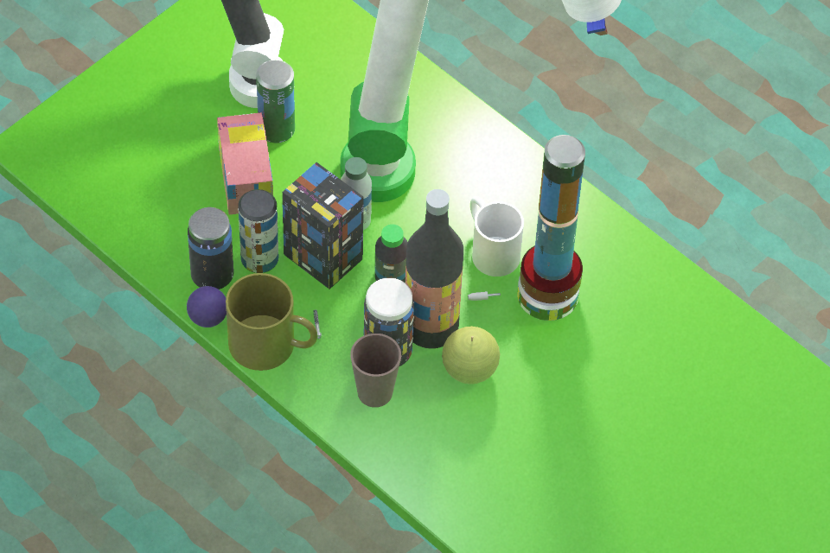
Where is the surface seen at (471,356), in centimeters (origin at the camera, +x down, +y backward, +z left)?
(10.7, -373.5, -7.6)

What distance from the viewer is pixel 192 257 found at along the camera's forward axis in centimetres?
381.4

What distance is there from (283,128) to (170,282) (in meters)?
0.287

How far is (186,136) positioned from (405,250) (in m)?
0.406

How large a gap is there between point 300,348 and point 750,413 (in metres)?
0.619

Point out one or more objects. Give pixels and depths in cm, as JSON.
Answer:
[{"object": "ball", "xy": [207, 307], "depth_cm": 378.8}, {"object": "box", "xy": [322, 225], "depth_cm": 375.4}]

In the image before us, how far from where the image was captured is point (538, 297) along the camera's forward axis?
3.814 meters

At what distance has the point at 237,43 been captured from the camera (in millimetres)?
3967

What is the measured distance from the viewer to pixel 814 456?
3.738m

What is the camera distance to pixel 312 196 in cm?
377.2

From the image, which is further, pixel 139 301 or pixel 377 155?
pixel 139 301

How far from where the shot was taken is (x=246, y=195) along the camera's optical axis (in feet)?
12.442

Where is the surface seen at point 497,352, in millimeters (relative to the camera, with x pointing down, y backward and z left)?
(102, -3757, -111)

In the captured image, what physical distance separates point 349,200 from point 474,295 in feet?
0.760

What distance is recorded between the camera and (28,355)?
466.5 centimetres

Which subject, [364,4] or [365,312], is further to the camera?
[364,4]

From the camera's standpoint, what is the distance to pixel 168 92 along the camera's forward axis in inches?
159.75

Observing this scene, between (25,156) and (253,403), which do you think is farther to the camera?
(253,403)
